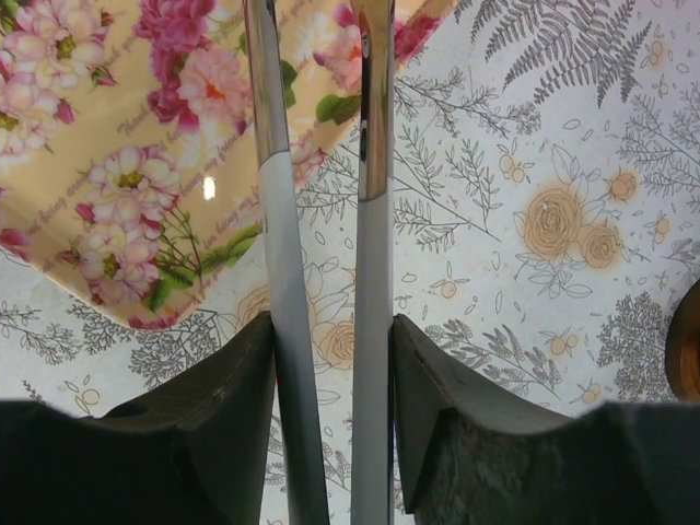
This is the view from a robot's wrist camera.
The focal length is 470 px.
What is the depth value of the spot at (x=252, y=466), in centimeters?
It's 10 centimeters away.
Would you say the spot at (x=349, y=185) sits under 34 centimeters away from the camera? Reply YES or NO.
YES
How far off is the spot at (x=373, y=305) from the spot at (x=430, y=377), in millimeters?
Best guess: 43 millimeters.
